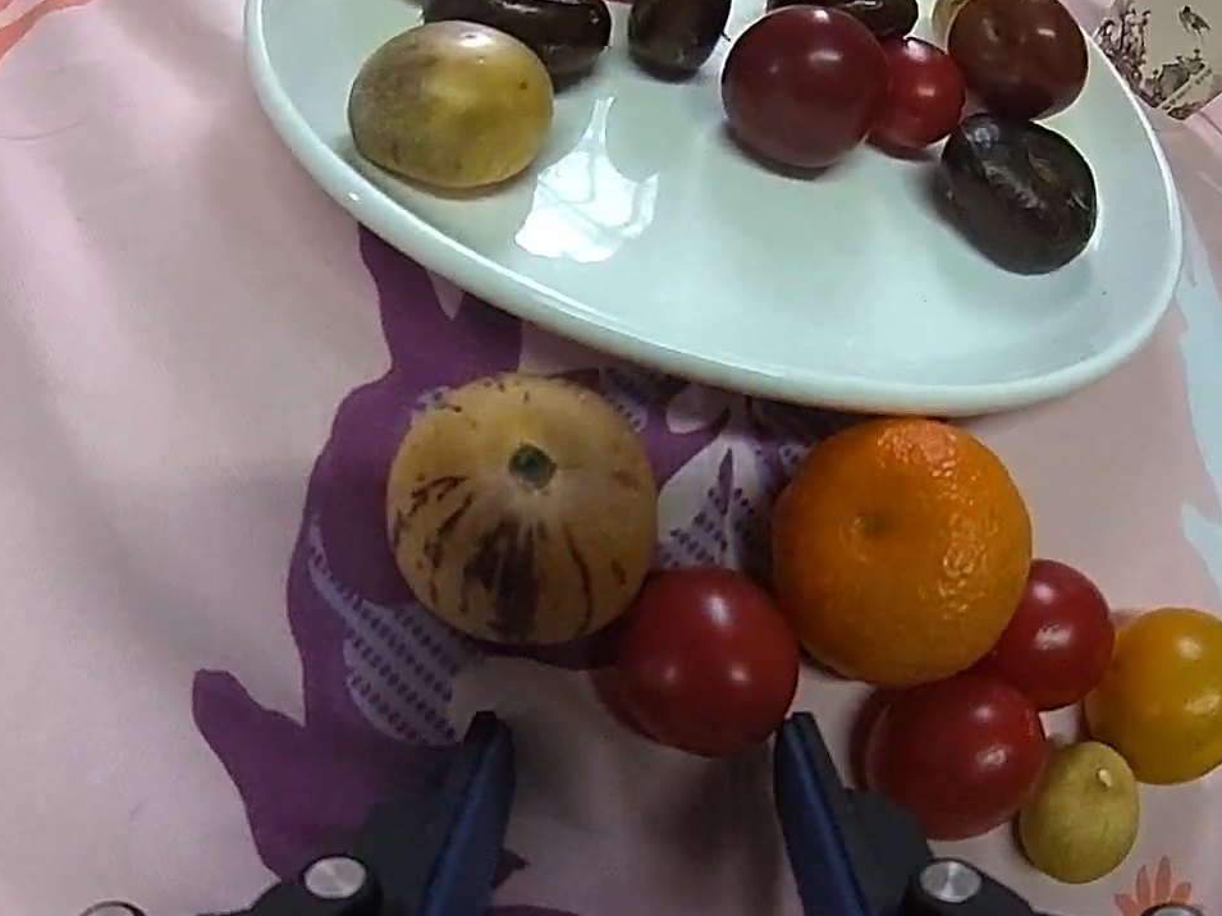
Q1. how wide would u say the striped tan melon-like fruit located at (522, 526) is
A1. About 4.0 cm.

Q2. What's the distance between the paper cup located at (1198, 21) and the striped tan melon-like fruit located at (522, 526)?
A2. About 29.8 cm.

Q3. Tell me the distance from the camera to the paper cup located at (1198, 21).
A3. About 18.6 cm.

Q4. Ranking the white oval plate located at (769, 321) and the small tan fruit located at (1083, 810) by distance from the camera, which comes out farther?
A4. The white oval plate.

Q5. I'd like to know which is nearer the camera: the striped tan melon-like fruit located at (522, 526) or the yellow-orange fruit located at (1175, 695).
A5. The striped tan melon-like fruit.

